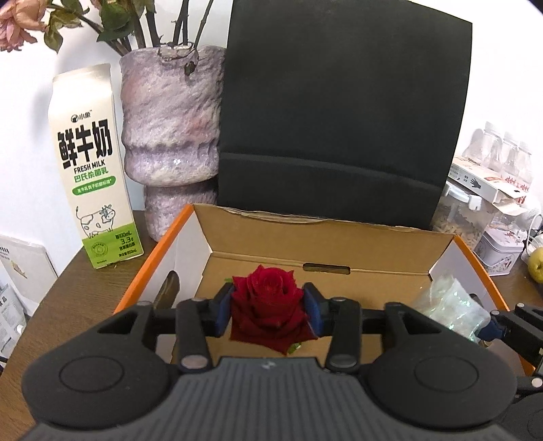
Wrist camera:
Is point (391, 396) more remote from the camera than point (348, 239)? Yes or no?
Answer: no
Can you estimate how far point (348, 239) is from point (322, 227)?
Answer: approximately 1.3 inches
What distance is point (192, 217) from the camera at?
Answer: approximately 10.3 inches
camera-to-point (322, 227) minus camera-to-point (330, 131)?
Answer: approximately 1.5 inches
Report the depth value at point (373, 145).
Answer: approximately 9.0 inches
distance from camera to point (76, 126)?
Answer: approximately 6.9 inches
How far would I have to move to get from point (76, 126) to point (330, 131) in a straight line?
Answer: approximately 9.9 inches
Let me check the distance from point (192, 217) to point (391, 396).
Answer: approximately 9.8 inches
